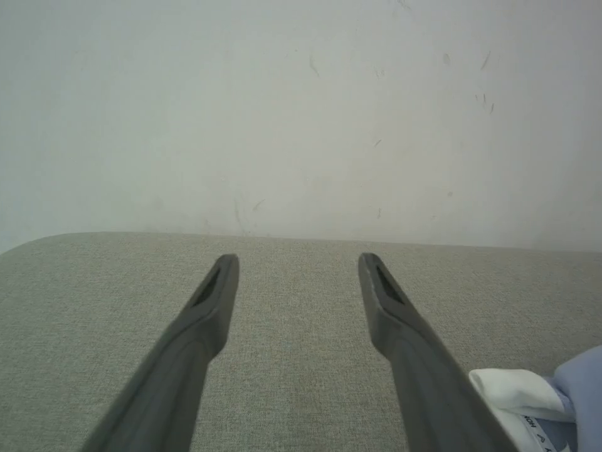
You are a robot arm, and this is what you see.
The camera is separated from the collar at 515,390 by 185 millimeters.
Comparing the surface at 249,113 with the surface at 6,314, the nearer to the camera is the surface at 6,314.
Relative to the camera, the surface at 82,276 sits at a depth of 336 millimeters.
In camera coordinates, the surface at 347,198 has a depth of 552 millimeters.
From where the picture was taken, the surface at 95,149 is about 508 millimeters away.
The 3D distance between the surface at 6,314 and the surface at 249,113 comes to 378 millimeters.
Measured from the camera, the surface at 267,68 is 452 millimeters away.
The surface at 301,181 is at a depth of 538 millimeters.
